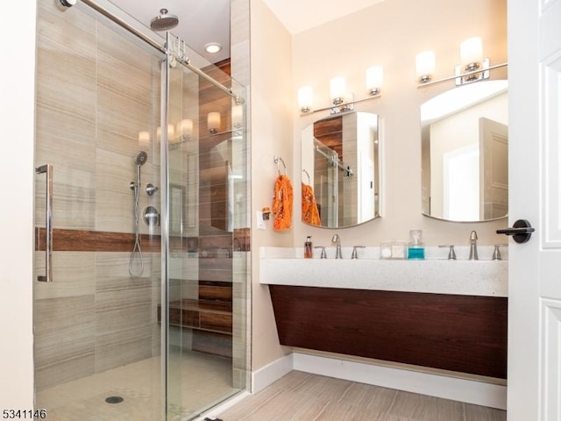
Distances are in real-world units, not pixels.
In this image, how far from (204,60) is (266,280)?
1.46m

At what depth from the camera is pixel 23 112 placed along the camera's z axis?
3.92ft

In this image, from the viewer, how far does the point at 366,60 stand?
104 inches

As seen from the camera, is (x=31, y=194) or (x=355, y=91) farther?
(x=355, y=91)

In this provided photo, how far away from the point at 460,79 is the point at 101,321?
2641 millimetres

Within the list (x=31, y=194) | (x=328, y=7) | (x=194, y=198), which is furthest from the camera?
(x=328, y=7)

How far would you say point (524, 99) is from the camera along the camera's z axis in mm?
1366

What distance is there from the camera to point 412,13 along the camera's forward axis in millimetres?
2498

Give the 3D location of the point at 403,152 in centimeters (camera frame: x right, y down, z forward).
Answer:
(84, -40, 247)

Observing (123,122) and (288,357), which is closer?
(123,122)

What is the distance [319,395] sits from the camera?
2279 mm

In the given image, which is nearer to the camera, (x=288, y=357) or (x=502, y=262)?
(x=502, y=262)

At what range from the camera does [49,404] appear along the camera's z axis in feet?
5.75

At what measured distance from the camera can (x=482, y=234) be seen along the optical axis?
2.19 metres

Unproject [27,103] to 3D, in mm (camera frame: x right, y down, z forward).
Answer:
(-845, -356, 1210)

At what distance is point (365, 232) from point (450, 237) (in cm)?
56

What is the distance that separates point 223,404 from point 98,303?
93 cm

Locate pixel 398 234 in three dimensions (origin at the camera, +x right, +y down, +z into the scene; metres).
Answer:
(0.80, 0.16, 2.46)

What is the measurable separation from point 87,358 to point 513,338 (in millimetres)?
2085

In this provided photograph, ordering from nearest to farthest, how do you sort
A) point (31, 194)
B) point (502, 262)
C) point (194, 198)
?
point (31, 194), point (502, 262), point (194, 198)

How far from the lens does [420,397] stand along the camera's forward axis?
2250 millimetres

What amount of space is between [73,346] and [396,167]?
224cm

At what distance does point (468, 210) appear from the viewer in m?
2.23
